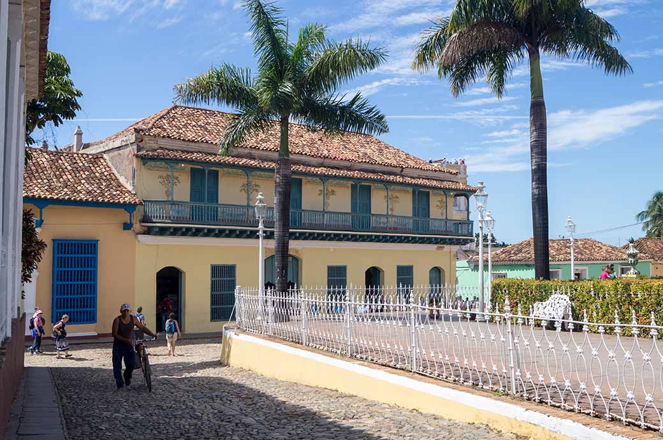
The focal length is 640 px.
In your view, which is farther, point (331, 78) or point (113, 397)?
point (331, 78)

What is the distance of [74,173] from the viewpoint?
2148cm

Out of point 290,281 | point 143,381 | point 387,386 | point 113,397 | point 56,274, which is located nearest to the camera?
point 387,386

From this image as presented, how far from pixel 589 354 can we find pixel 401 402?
3.70 metres

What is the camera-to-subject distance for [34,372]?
12664mm

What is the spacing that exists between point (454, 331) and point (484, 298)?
12.3 metres

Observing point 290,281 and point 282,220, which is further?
point 290,281

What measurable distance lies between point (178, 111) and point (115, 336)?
15727 mm

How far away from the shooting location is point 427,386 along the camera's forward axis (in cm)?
794

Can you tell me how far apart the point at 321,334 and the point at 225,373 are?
3.16 metres

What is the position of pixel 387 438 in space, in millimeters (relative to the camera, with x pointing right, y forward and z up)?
(586, 6758, -2296)

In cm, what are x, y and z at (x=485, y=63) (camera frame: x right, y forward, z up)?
(449, 1877, 455)

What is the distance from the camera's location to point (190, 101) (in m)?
17.0

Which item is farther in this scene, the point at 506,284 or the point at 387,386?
the point at 506,284

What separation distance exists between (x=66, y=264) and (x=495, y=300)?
12.9 meters

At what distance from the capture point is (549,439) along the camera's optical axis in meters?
6.04

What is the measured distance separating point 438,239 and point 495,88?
1009 cm

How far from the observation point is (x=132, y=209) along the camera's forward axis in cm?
2064

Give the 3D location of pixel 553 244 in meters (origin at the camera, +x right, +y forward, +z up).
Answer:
(12.53, 36.31, -1.37)

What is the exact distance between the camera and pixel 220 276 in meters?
23.0

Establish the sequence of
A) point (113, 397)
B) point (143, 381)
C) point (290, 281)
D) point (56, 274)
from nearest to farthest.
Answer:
point (113, 397) < point (143, 381) < point (56, 274) < point (290, 281)

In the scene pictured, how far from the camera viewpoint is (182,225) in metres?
21.3

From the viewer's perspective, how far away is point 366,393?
30.2ft
